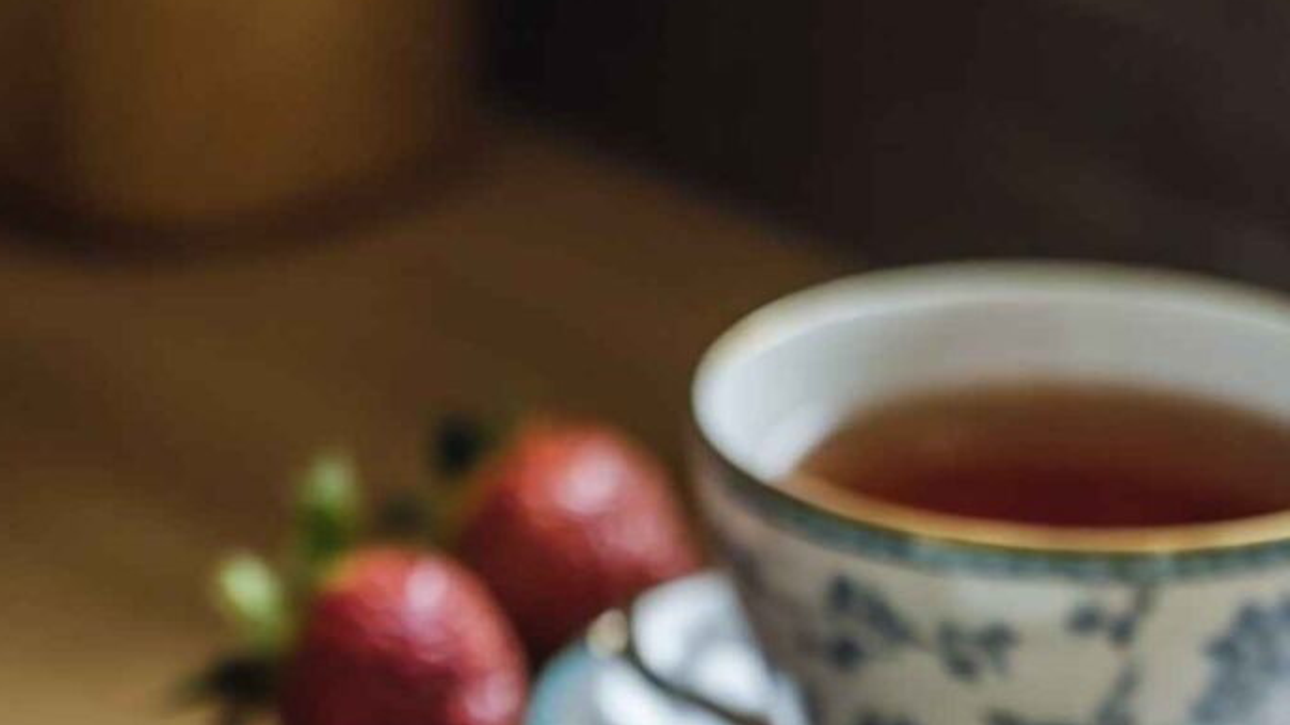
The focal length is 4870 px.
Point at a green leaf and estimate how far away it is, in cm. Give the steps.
Position in the image: (326, 513)
Opposite edges: (315, 575), (336, 454)
Apparent span = sqrt((336 - 315)**2 + (575 - 454)**2) = 123 px
True span ~ 1.7 cm
Distance = focal length * true span / apparent span = 4870 * 1.7 / 123 = 67.3 cm
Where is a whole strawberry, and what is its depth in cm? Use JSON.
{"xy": [379, 665], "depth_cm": 64.3}
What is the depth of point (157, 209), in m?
0.851
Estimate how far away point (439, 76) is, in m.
0.867
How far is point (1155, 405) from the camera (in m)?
0.624
